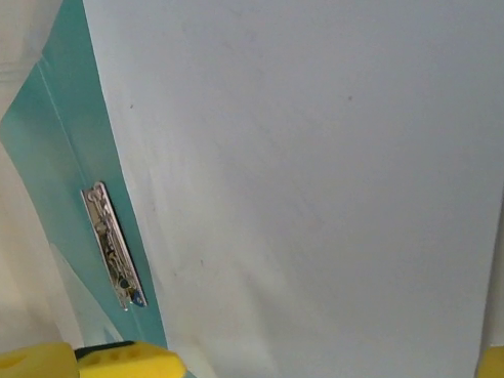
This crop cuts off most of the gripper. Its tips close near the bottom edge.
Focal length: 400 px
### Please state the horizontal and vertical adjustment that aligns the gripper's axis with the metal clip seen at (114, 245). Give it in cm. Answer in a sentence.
Move 12.3 centimetres left and 8.3 centimetres down.

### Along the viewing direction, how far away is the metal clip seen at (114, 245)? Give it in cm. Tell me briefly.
30.5 centimetres.

